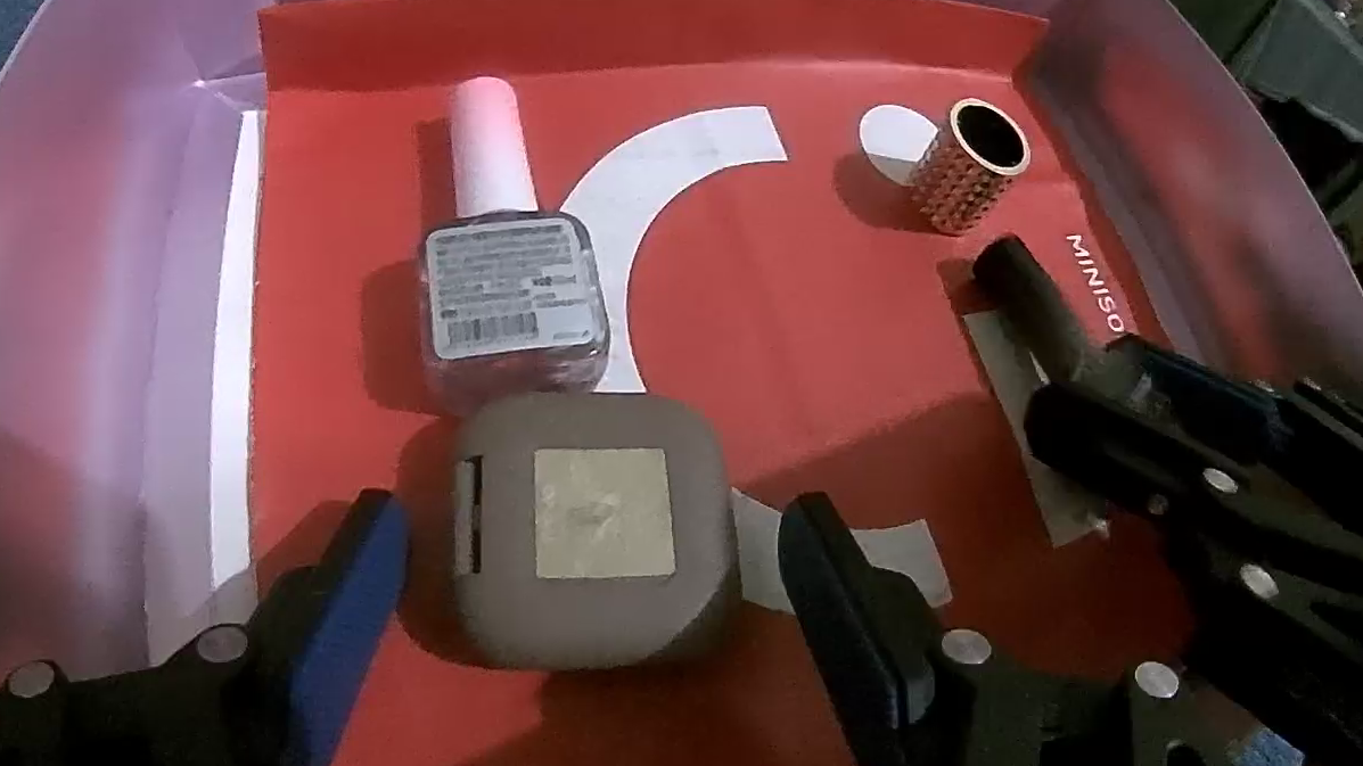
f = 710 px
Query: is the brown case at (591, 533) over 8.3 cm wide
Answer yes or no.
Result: No
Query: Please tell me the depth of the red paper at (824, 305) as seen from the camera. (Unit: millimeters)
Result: Depth: 161 mm.
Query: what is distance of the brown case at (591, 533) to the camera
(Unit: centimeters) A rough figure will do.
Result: It's roughly 11 cm from the lens.
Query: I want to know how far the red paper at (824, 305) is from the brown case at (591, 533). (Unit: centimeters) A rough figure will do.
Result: 9 cm or so.
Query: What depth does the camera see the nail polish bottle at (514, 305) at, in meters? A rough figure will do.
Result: 0.13 m or so.
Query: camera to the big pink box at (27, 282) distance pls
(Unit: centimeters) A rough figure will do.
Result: I'd estimate 9 cm.
